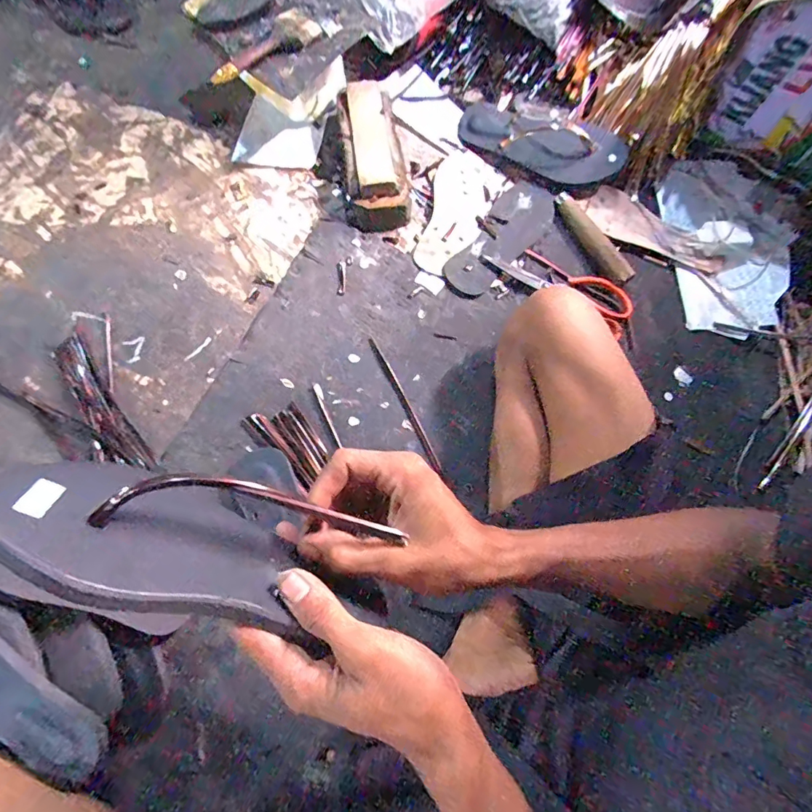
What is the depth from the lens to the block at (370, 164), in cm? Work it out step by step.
Edges: (368, 80), (381, 231)
Actual span across the view ≈ 22.2 cm
Apparent span = √((381 - 368)² + (231 - 80)²) = 152 px
Focal length ≈ 460 px
Depth = focal length · actual span / apparent span = 460 · 22.2 / 152 = 67.2 cm
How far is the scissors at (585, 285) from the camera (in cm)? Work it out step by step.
Edges: (482, 254), (623, 332)
Actual span across the view ≈ 22.9 cm
Apparent span = √((623 - 482)² + (332 - 254)²) = 161 px
Depth = focal length · actual span / apparent span = 460 · 22.9 / 161 = 65.4 cm
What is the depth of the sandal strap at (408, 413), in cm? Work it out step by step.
Edges: (370, 337), (442, 477)
Actual span across the view ≈ 20.2 cm
Apparent span = √((442 - 370)² + (477 - 337)²) = 157 px
Depth = focal length · actual span / apparent span = 460 · 20.2 / 157 = 59.2 cm
